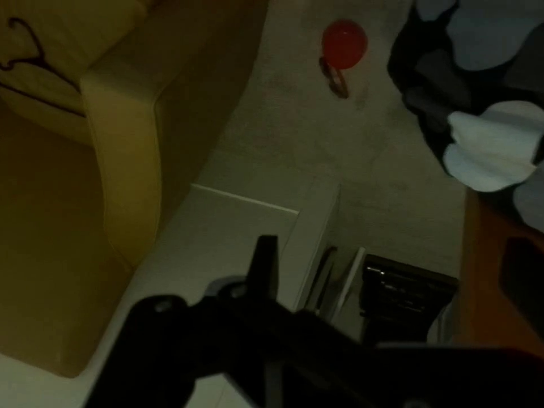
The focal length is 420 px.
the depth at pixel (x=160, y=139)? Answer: 69.3 cm
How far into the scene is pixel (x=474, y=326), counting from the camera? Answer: 30.6 cm
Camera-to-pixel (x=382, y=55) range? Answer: 108.2 cm
